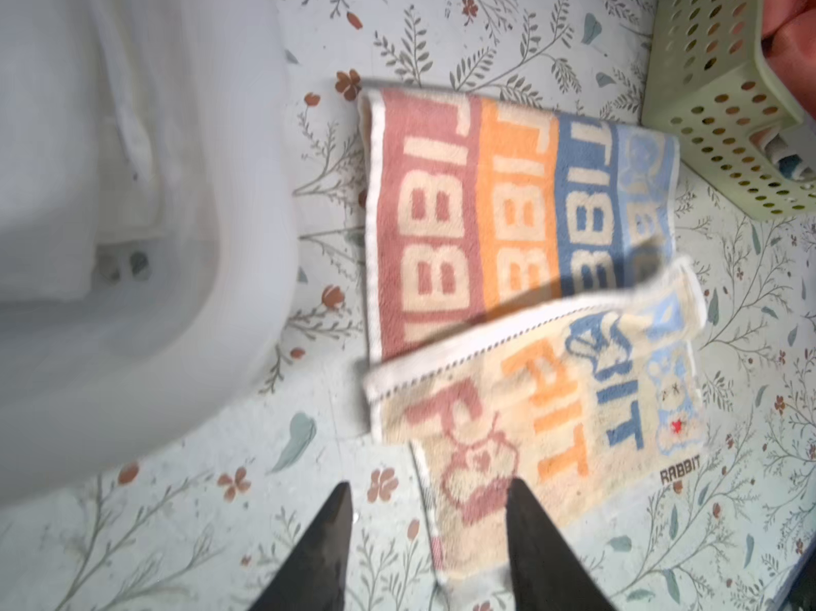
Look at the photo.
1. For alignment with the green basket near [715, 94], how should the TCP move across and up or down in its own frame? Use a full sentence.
Aligning the claw with the green basket near [715, 94] in the gripper frame takes 8.2in to the right and 4.0in up.
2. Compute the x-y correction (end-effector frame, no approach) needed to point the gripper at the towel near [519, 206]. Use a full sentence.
Aiming the tool tip at the towel near [519, 206] without moving forward requires 2.4in to the right and 1.5in up.
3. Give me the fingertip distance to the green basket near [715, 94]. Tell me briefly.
Straight-line range from the fingertips to the green basket: 12.6in.
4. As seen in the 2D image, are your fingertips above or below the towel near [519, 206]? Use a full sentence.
In the 2D image, the fingertips are below the towel near [519, 206].
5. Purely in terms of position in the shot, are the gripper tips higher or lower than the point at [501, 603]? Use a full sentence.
In the shot, the gripper tips appear higher than the point at [501, 603].
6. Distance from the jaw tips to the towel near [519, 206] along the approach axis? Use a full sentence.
The along-axis distance from the fingertips to the towel near [519, 206] works out to 6.6in.
